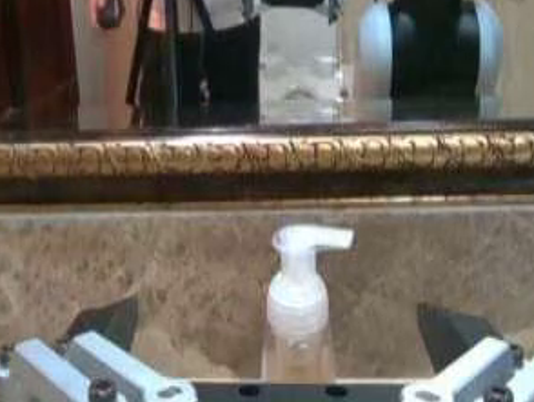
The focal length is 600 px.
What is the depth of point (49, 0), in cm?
177.5
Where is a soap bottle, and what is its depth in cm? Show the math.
Pixel: (296, 351)
Edges: (267, 301), (328, 307)
Span in the image = √((328 − 267)² + (307 − 301)²) = 61 px
Actual span ≈ 4.1 cm
Depth = focal length × actual span / span in the image = 600 × 4.1 / 61 = 40.3 cm
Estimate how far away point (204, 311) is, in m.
0.517
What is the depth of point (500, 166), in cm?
47.2
